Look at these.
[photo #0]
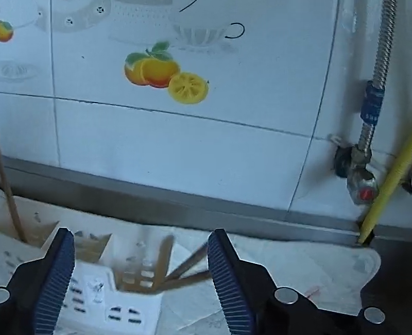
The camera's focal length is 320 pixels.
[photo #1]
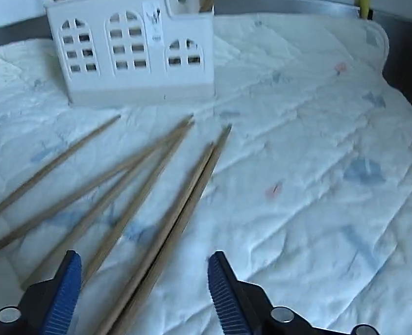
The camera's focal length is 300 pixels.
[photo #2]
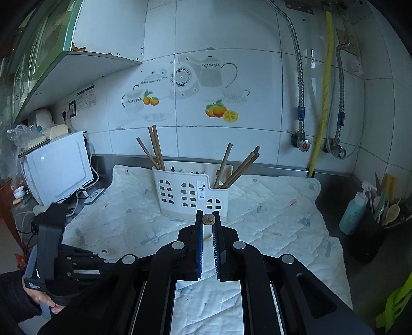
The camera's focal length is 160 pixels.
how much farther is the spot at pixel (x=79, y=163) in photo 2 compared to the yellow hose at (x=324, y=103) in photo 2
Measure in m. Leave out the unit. 0.212
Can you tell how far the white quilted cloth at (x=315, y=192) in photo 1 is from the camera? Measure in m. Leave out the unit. 0.234
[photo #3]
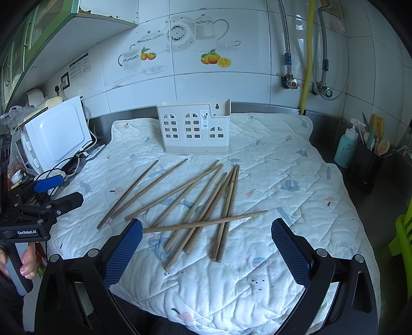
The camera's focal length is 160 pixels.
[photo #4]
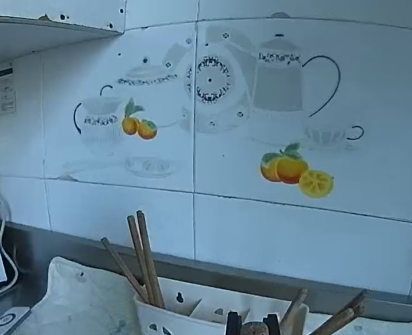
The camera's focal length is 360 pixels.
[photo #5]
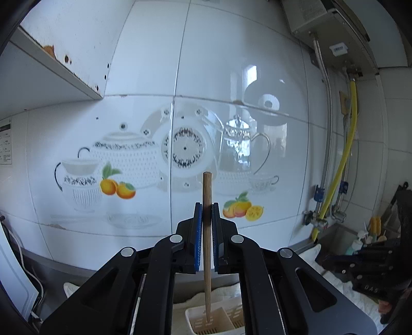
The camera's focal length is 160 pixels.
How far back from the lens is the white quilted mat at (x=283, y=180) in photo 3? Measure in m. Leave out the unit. 0.322
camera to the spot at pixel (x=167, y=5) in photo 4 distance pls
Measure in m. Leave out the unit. 0.490
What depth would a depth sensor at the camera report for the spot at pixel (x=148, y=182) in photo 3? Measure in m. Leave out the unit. 0.346
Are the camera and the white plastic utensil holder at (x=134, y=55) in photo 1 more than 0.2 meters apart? Yes.
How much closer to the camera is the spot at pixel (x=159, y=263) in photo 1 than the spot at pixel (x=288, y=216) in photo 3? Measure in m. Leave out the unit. 0.067
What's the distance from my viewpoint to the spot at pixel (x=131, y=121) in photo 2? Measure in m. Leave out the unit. 0.528
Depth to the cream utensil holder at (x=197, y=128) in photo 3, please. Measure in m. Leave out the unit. 0.397
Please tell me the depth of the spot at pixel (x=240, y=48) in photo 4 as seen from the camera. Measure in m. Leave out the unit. 0.460
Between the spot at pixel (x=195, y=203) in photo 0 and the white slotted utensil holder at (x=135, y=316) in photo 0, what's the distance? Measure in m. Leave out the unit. 0.167
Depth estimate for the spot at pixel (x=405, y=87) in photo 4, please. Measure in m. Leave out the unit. 0.383
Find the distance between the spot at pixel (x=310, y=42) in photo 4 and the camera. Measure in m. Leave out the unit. 0.423
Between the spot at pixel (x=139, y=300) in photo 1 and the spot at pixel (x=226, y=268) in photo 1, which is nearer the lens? spot at pixel (x=226, y=268) in photo 1
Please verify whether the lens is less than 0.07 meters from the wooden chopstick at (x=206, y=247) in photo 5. No.
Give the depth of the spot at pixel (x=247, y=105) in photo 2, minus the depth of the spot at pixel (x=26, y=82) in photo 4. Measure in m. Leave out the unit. -0.211
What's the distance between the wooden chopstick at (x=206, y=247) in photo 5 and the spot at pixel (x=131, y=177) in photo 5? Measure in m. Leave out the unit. 0.180
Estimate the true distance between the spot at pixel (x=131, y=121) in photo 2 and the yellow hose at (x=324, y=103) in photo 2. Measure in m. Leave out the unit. 0.649
